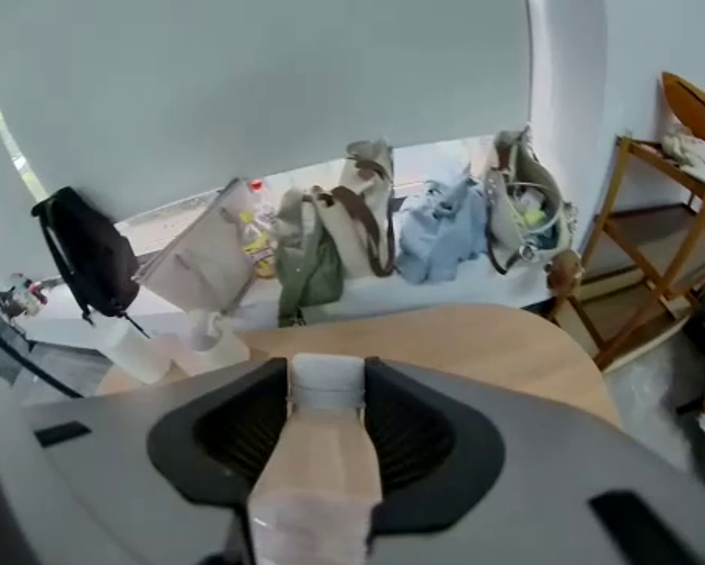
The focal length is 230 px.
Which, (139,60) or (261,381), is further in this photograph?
(139,60)

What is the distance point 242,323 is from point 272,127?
530mm

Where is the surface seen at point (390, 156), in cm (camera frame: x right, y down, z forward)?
(9.2, -28.3, 49.1)

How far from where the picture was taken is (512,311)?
38.3 cm

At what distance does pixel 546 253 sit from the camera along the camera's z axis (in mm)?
420

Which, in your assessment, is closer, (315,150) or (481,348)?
(481,348)

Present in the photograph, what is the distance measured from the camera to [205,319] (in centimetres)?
31.1

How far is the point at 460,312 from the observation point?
1.322 feet

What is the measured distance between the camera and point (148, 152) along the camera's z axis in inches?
17.67

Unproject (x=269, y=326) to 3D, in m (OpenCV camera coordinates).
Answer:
(-0.227, 0.127, 0.627)

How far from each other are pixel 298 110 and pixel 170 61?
0.338m

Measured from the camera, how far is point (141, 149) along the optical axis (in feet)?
1.432

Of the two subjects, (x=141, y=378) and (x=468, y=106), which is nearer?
(x=141, y=378)

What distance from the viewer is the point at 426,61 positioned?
390 millimetres

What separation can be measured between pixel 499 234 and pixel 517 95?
1.266ft

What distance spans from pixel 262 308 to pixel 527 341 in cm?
57.7

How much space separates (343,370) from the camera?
11.1cm
